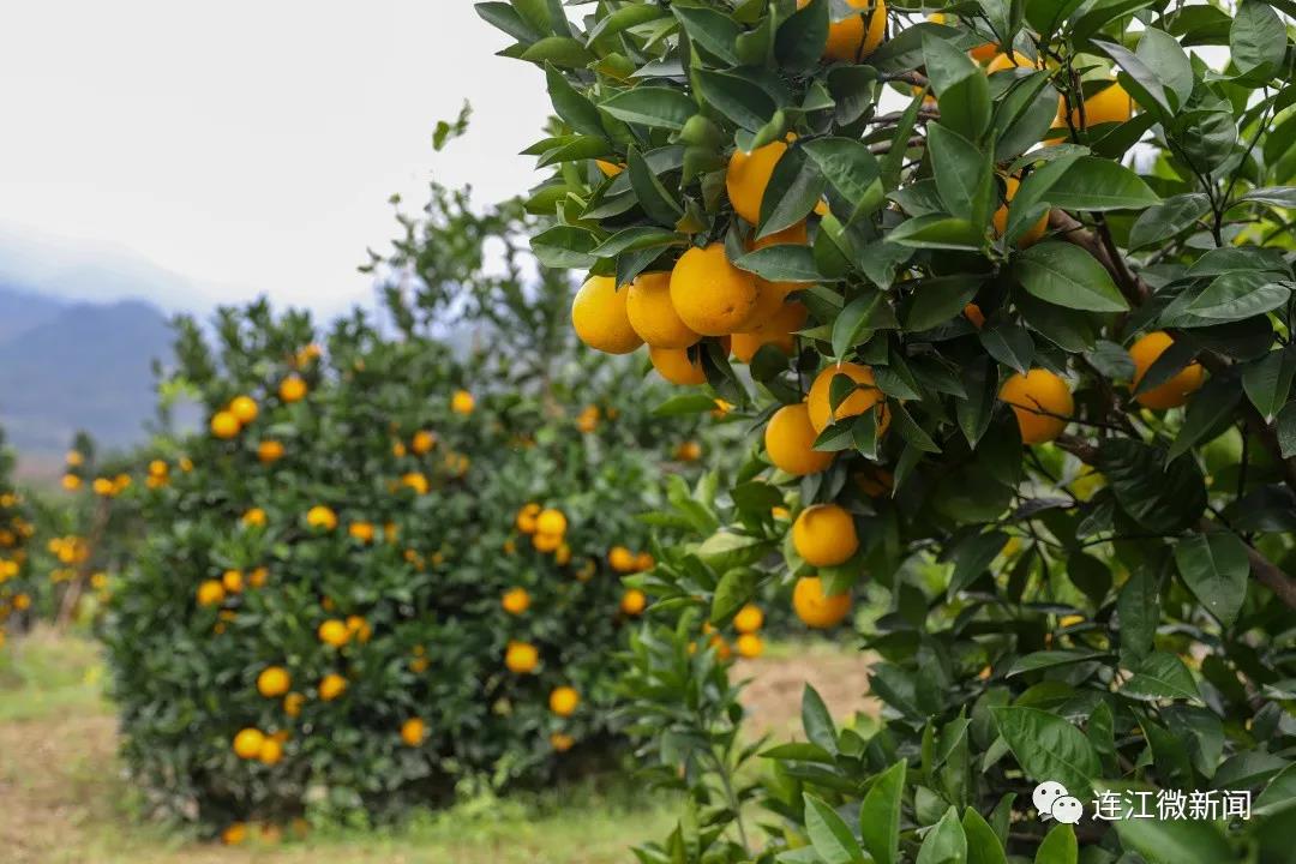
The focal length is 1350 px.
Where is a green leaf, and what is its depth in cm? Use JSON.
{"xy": [1098, 186], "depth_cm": 101.7}
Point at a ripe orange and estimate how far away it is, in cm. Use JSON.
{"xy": [712, 292], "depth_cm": 106.2}
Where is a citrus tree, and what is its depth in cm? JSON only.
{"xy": [387, 551], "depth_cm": 386.7}
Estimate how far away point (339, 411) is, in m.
3.97
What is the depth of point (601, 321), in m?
1.19
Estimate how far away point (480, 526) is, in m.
4.07
